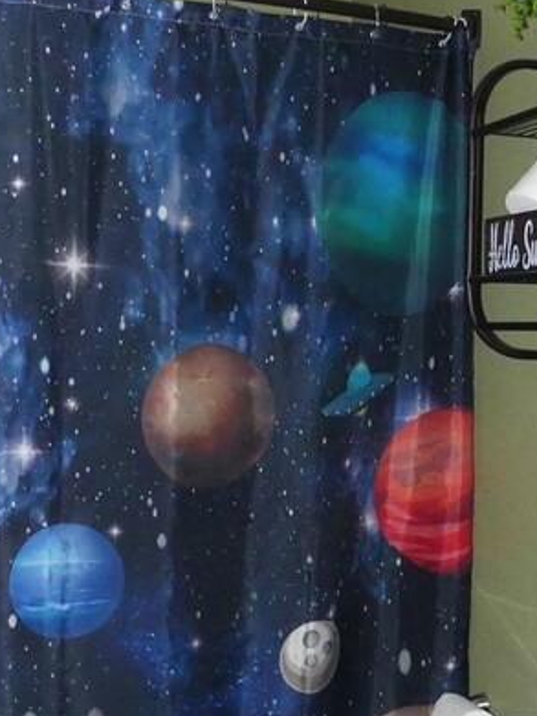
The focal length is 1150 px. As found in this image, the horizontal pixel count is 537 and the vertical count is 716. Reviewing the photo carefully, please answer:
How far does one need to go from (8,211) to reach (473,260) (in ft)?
2.57

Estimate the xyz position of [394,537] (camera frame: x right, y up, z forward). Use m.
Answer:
(0.24, -0.34, 2.12)

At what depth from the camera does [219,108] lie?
2.02 metres

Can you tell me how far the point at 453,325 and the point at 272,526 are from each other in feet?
1.66

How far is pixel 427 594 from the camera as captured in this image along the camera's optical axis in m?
2.14

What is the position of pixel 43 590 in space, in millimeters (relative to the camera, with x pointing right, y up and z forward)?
(-382, -398, 1978)

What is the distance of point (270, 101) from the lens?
2038 millimetres

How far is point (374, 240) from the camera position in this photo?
208 cm

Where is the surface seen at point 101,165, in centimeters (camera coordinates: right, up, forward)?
(-28, 32, 198)

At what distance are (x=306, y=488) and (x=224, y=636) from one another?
30 cm

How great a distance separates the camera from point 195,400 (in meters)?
2.02

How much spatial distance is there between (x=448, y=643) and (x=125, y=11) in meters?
1.27

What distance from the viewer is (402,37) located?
2099 millimetres

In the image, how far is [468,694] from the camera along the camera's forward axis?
7.09 ft

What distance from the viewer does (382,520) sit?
6.92 feet

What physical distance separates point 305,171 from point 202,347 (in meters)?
0.36

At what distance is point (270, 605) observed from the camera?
81.1 inches

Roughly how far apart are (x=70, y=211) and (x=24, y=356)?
0.26m
